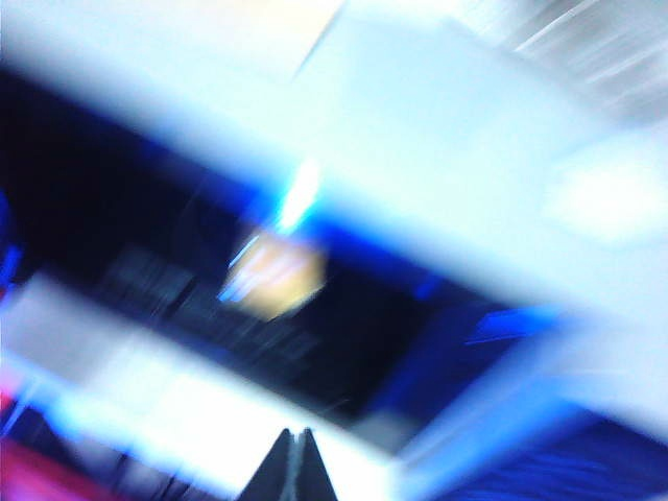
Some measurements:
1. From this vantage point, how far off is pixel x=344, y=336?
Approx. 41.6 centimetres.
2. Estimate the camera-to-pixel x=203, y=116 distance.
Approx. 21.2 centimetres.
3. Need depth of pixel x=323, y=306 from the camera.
Approx. 42.8 centimetres.
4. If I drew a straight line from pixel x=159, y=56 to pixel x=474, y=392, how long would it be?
Approx. 24.0 centimetres.
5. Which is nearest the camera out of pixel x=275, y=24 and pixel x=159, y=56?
Pixel x=159, y=56.
